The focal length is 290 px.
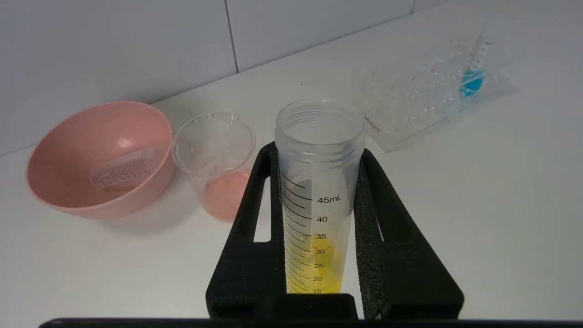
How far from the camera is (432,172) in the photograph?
386 mm

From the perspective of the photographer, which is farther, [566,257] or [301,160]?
[566,257]

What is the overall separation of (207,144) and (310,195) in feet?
0.76

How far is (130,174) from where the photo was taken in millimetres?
380

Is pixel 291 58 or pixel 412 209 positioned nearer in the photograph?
pixel 412 209

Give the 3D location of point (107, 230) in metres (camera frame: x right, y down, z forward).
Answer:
(-0.217, 0.082, 0.349)

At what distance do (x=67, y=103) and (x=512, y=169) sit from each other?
0.61 meters

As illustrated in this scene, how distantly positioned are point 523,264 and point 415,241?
33.9cm

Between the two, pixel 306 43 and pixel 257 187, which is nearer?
pixel 257 187

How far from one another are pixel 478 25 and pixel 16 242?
82.2 centimetres

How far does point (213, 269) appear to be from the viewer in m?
0.32

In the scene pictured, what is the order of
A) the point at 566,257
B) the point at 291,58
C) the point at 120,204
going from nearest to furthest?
the point at 120,204
the point at 566,257
the point at 291,58

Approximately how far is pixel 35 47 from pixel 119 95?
109 millimetres

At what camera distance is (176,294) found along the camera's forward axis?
1.004 feet

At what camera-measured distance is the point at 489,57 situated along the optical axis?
523 millimetres

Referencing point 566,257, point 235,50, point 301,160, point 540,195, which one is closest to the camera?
point 301,160

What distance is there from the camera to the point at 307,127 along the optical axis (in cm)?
12.2

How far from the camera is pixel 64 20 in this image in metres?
0.33

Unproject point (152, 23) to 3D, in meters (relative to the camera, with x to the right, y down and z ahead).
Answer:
(-0.179, -0.182, 0.383)

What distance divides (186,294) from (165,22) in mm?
341

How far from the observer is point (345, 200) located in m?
0.12

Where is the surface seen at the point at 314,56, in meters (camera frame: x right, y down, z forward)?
(0.047, -0.189, 0.527)

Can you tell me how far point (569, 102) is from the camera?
456 millimetres
